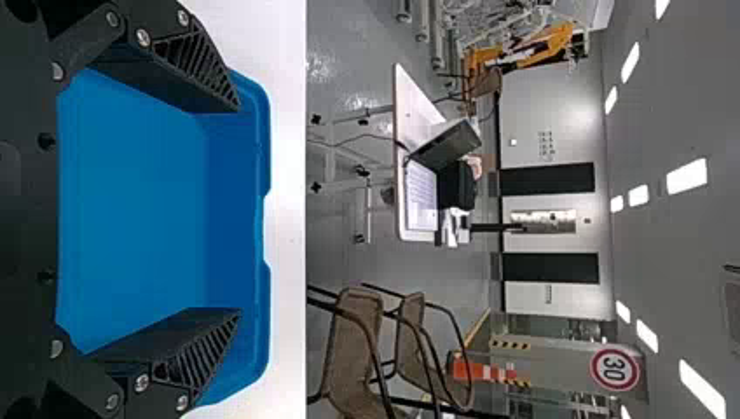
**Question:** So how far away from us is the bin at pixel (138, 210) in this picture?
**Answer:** Maybe 35.5 centimetres.

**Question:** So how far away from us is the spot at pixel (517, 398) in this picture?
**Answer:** Maybe 735.4 centimetres.

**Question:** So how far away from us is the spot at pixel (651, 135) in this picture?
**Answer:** Maybe 531.1 centimetres.

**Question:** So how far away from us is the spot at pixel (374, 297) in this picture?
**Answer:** Maybe 163.3 centimetres.

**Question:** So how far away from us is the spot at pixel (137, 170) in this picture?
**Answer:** Maybe 35.6 centimetres.

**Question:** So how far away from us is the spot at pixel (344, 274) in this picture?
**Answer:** Maybe 231.6 centimetres.

